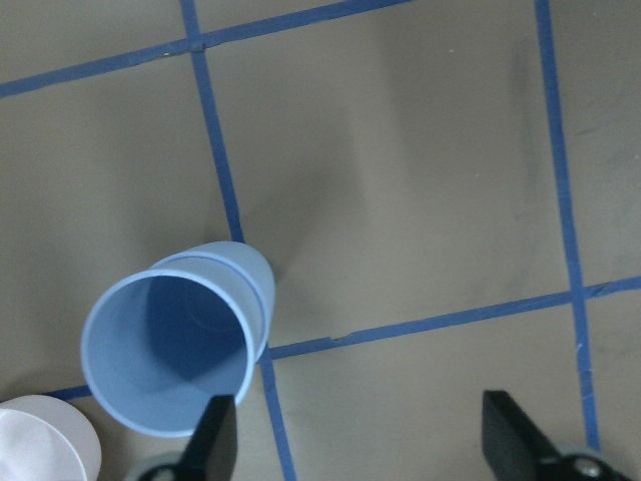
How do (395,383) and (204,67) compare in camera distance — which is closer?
(204,67)

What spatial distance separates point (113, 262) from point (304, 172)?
0.164 metres

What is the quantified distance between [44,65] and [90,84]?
0.118 ft

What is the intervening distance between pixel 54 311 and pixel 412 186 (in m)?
0.296

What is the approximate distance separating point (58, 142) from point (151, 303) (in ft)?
0.495

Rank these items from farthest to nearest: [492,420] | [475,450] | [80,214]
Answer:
[475,450] > [80,214] > [492,420]

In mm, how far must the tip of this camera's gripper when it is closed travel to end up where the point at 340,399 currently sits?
226

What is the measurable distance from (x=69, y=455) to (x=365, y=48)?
399 millimetres

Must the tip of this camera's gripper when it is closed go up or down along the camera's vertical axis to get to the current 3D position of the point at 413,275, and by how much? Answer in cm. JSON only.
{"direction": "up", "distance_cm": 3.1}

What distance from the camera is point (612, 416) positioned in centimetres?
37.2

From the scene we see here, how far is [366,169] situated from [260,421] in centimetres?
21.9

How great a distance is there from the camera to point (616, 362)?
1.194 feet

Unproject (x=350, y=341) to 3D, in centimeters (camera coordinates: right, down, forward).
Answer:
(2.2, 7.9, 36.7)

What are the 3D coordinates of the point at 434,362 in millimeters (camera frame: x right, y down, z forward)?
(88, 96, 368)

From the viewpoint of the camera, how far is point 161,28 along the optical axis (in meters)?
0.331

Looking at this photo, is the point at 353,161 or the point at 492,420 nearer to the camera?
the point at 492,420

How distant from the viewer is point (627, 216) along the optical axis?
345 millimetres

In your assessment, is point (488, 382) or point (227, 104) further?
point (488, 382)

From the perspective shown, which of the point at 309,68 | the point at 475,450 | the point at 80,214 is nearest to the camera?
the point at 309,68

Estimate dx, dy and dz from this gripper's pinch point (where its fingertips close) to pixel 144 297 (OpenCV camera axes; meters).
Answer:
(-0.121, -0.023, 0.126)

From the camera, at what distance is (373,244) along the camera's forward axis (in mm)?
353

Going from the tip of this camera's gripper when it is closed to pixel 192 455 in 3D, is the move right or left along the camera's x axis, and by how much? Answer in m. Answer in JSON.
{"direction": "left", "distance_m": 0.043}

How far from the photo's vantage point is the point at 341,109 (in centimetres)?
33.8

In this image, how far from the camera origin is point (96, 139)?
0.346m

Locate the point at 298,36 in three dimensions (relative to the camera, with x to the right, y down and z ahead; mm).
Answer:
(-17, -144, 330)

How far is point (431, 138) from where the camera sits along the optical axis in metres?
0.339

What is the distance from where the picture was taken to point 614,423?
37.2 centimetres
